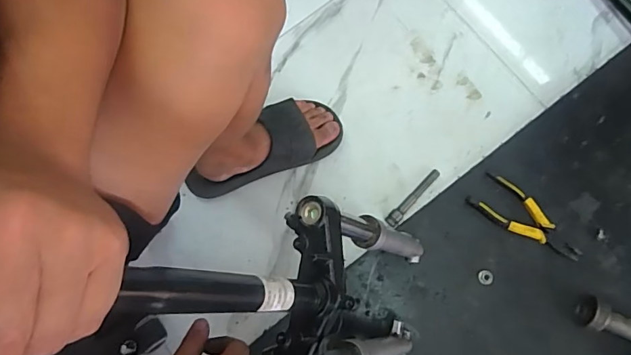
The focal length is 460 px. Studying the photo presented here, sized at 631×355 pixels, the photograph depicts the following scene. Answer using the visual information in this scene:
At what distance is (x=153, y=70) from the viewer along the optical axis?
14.13 inches

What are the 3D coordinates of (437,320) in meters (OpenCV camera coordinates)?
(0.208, 0.242, 0.779)

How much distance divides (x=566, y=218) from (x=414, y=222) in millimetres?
263

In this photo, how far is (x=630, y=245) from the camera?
79.6cm

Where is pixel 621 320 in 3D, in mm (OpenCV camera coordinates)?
(488, 227, 729)

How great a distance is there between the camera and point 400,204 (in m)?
0.812

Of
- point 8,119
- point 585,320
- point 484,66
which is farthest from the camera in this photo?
point 484,66

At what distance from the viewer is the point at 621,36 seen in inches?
33.84

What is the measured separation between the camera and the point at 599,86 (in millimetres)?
845

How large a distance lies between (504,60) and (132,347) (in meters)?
0.836

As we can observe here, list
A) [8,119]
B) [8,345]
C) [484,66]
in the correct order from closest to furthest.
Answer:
1. [8,345]
2. [8,119]
3. [484,66]

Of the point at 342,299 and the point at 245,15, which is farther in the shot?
the point at 342,299

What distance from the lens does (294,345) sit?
43.3 centimetres

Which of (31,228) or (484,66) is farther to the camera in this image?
(484,66)

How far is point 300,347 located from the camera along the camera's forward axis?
0.430 meters

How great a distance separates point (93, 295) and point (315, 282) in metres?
0.242

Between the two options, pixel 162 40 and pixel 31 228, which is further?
pixel 162 40

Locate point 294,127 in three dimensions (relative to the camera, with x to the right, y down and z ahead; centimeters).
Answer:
(-3.5, -8.6, 78.5)

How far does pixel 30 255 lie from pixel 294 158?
0.626 m

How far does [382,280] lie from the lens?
2.610 ft

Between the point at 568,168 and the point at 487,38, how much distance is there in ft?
0.942

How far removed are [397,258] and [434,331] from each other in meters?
0.134

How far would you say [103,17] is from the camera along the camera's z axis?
31.2 cm
